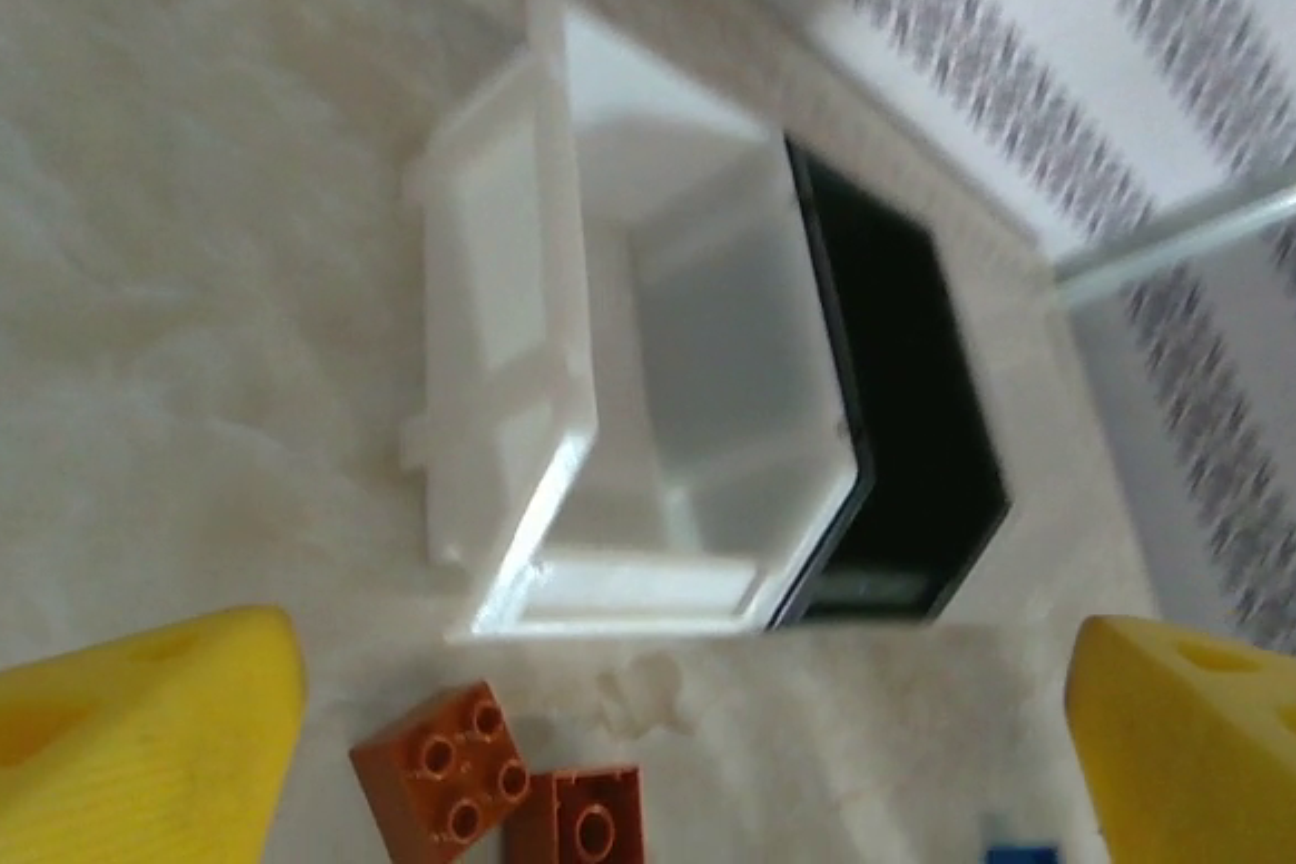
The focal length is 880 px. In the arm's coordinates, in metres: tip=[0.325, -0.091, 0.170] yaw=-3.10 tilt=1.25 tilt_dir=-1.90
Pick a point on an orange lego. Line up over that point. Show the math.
Orange lego: pixel (442, 773)
Going straight down, the gripper lands at: (125, 799)
Offset right in the image ~ 0.058 m
Offset up in the image ~ 0.011 m
Image right, in the arm's axes = (cos(yaw), sin(yaw)) = (cos(-3.10), sin(-3.10)) = (-0.999, -0.042)
Image up, in the arm's axes = (-sin(yaw), cos(yaw)) = (0.042, -0.999)
Move = offset right * image right + offset up * image up = 0.058 * (-0.999, -0.042) + 0.011 * (0.042, -0.999) = (-0.057, -0.013) m
New position = tip + move = (0.325, -0.091) + (-0.057, -0.013) = (0.268, -0.104) m
Length of the move = sqrt((-0.057)**2 + (-0.013)**2) = 0.058 m
Lined up already (within 0.02 m)? 0.058 >= 0.02, so no
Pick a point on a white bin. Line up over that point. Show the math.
White bin: pixel (631, 442)
Going straight down, the gripper lands at: (125, 799)
Offset right in the image ~ 0.128 m
Offset up in the image ~ 0.135 m
Image right, in the arm's axes = (cos(yaw), sin(yaw)) = (cos(-3.10), sin(-3.10)) = (-0.999, -0.042)
Image up, in the arm's axes = (-sin(yaw), cos(yaw)) = (0.042, -0.999)
Move = offset right * image right + offset up * image up = 0.128 * (-0.999, -0.042) + 0.135 * (0.042, -0.999) = (-0.122, -0.140) m
New position = tip + move = (0.325, -0.091) + (-0.122, -0.140) = (0.203, -0.231) m
Length of the move = sqrt((-0.122)**2 + (-0.140)**2) = 0.186 m
Lined up already (within 0.02 m)? 0.186 >= 0.02, so no
